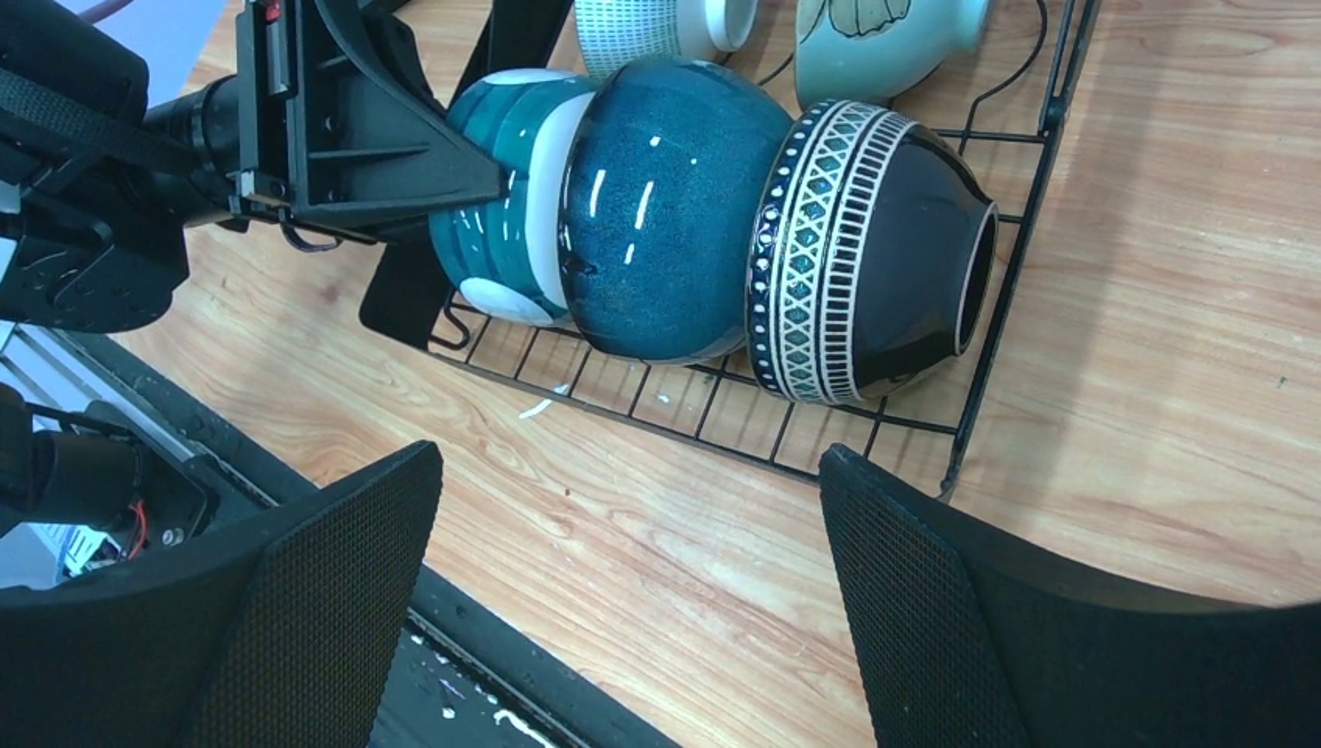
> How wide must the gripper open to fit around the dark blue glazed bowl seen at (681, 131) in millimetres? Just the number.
64
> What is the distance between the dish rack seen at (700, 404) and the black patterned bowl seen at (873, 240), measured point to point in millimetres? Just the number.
147
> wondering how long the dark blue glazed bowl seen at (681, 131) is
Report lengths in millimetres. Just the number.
104
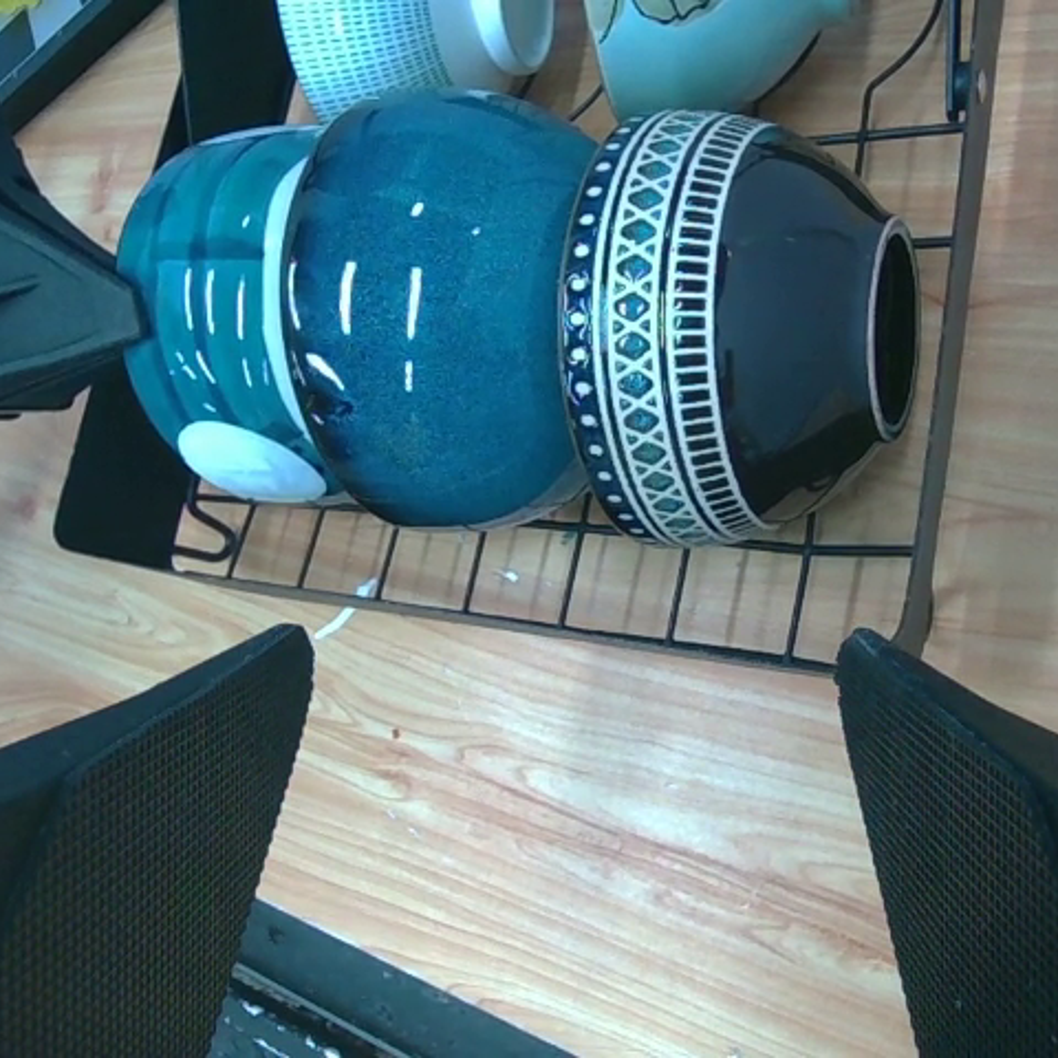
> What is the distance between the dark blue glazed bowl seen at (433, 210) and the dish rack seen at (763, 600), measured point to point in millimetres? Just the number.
151
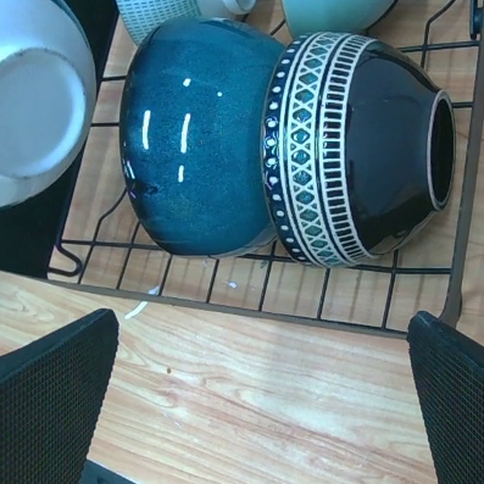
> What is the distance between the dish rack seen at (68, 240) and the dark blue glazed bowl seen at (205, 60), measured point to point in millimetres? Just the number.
217
